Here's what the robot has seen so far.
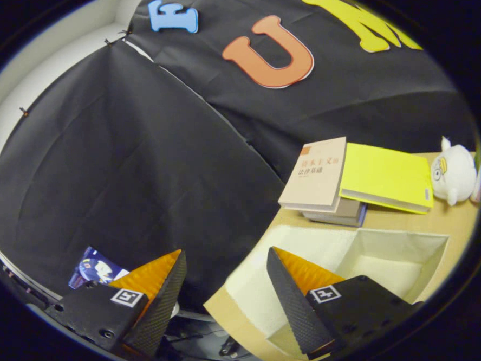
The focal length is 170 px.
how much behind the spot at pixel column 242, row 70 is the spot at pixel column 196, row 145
20.0 cm
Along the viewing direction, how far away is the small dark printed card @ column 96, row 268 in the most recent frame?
46.9 cm
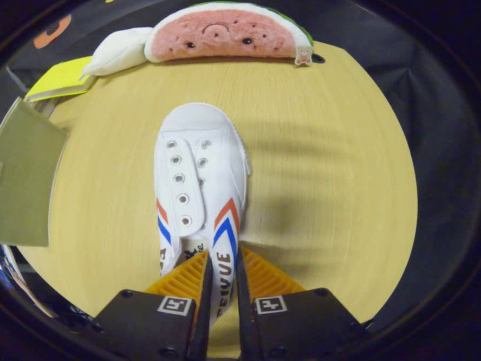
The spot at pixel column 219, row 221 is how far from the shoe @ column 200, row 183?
3.7 cm
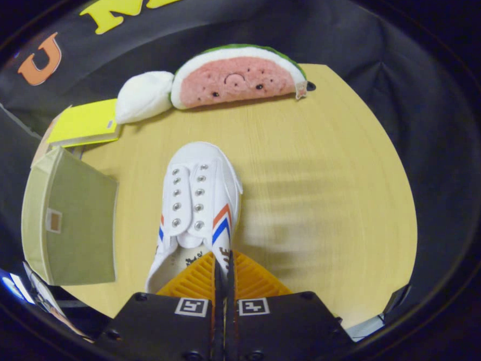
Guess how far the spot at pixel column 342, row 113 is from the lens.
32.8 cm
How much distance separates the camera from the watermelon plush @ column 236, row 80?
28.3 cm
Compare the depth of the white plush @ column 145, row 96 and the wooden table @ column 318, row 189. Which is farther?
the white plush
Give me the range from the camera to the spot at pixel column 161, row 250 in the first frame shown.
68.7 cm
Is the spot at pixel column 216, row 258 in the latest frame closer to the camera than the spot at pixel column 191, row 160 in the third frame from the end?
yes
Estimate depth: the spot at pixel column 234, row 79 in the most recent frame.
28.1 cm
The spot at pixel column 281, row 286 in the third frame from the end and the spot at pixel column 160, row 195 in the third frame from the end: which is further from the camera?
the spot at pixel column 160, row 195 in the third frame from the end
